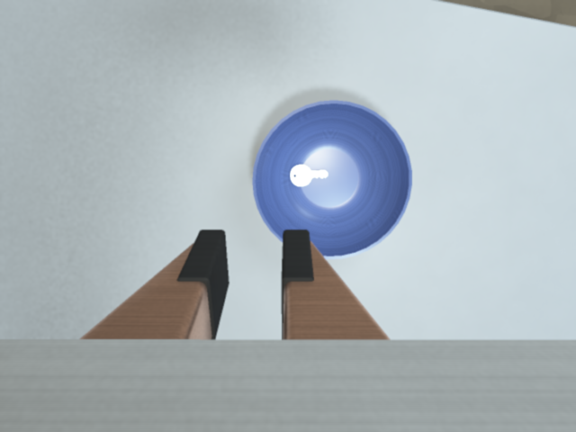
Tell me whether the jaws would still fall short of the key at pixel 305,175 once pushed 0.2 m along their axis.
Yes.
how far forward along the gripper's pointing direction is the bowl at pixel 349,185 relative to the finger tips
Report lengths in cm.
32.0 cm.
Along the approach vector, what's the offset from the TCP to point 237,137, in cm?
34.1 cm.
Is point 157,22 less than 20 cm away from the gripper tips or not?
No.
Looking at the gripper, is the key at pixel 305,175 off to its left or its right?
Right.
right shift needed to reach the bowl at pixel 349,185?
Yes.
